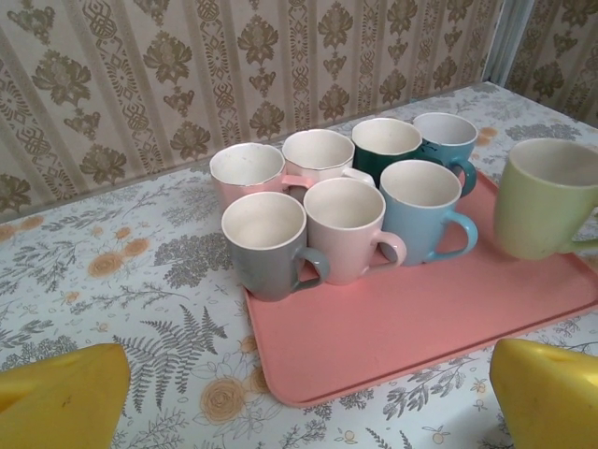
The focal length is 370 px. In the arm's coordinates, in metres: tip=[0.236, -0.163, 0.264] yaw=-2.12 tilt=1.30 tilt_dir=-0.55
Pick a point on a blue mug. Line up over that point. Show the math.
Blue mug: pixel (417, 210)
Spot straight below the gripper: below the picture
Gap right in the picture ≈ 0.105 m
Gap up in the picture ≈ 0.224 m
Picture right, in the arm's axes = (cos(yaw), sin(yaw)) = (cos(-2.12), sin(-2.12)) = (-0.522, -0.853)
Picture up, in the arm's axes = (-sin(yaw), cos(yaw)) = (0.853, -0.522)
Move = gap right · picture right + gap up · picture up = 0.105 · (-0.522, -0.853) + 0.224 · (0.853, -0.522) = (0.136, -0.206) m
New position = tip + move = (0.236, -0.163) + (0.136, -0.206) = (0.372, -0.369) m
Distance to move = √(0.136² + (-0.206)²) = 0.247 m
Lined up before the move (within 0.02 m)? 0.247 ≥ 0.02, so no
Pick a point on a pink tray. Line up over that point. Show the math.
Pink tray: pixel (393, 337)
Spot straight below the gripper: below the picture
Gap right in the picture ≈ 0.083 m
Gap up in the picture ≈ 0.153 m
Picture right, in the arm's axes = (cos(yaw), sin(yaw)) = (cos(-2.12), sin(-2.12)) = (-0.522, -0.853)
Picture up, in the arm's axes = (-sin(yaw), cos(yaw)) = (0.853, -0.522)
Move = gap right · picture right + gap up · picture up = 0.083 · (-0.522, -0.853) + 0.153 · (0.853, -0.522) = (0.087, -0.151) m
New position = tip + move = (0.236, -0.163) + (0.087, -0.151) = (0.323, -0.314) m
Distance to move = √(0.087² + (-0.151)²) = 0.174 m
Lined up before the move (within 0.02 m)? 0.174 ≥ 0.02, so no
